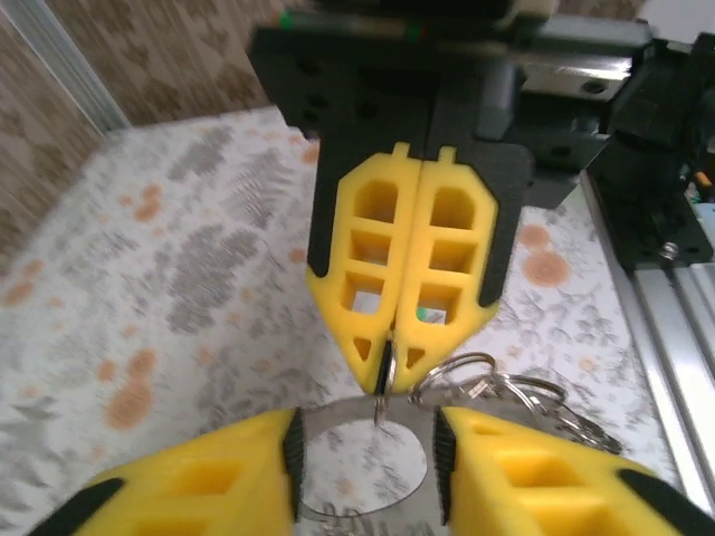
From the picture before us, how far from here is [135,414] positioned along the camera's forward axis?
1.275ft

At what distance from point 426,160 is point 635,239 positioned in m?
0.357

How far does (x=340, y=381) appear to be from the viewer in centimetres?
36.8

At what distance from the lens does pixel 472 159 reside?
10.5 cm

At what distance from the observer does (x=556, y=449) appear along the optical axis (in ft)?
0.232

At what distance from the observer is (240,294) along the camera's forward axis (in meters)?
0.453

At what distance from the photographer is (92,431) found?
388mm

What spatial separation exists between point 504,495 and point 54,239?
69.0 centimetres

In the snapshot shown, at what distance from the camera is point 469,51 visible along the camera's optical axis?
10.5 centimetres

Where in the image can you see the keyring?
(381, 404)

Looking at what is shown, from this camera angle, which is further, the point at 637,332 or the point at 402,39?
the point at 637,332

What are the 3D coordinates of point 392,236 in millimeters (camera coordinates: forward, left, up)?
(109, -8, 8)

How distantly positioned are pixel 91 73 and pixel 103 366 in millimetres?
548

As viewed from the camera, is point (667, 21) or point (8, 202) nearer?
point (667, 21)

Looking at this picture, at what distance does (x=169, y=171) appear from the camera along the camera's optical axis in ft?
2.075

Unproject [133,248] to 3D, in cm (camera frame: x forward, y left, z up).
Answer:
(53.8, 28.3, 2.5)

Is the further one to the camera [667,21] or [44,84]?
[44,84]

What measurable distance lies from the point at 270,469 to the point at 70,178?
2.643ft
